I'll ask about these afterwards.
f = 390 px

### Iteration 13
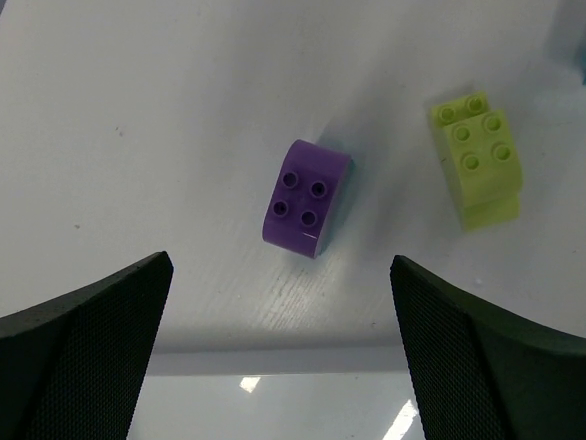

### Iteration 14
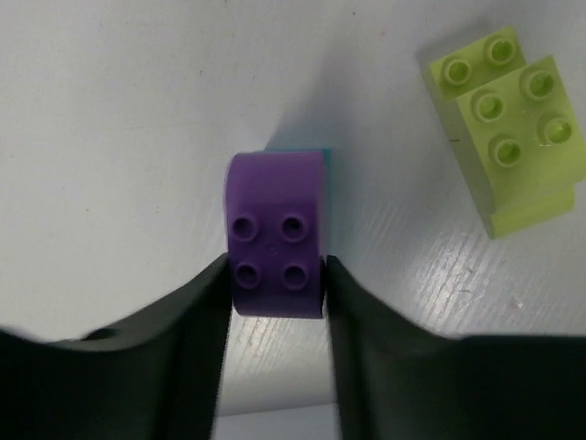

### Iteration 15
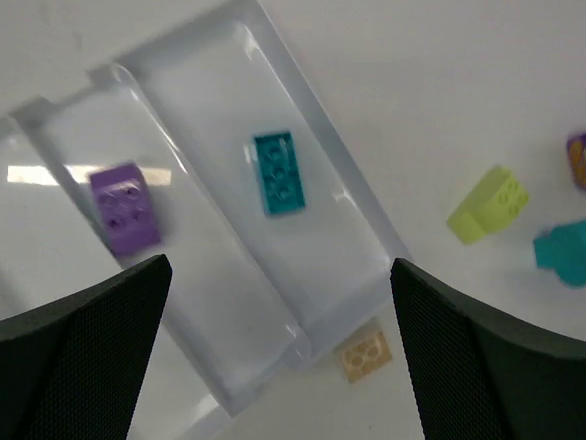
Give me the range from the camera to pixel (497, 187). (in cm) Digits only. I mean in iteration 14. 12.9
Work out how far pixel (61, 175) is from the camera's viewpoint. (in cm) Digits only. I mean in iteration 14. 19.9
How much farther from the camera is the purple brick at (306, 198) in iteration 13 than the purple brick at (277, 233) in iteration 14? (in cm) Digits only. 8.3
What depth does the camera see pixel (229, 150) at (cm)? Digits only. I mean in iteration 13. 27.3
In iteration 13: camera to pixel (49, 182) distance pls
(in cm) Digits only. 30.5
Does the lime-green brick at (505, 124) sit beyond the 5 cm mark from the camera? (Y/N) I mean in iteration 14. Y
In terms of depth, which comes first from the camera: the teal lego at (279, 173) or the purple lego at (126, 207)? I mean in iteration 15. purple lego
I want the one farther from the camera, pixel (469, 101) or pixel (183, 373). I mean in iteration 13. pixel (183, 373)
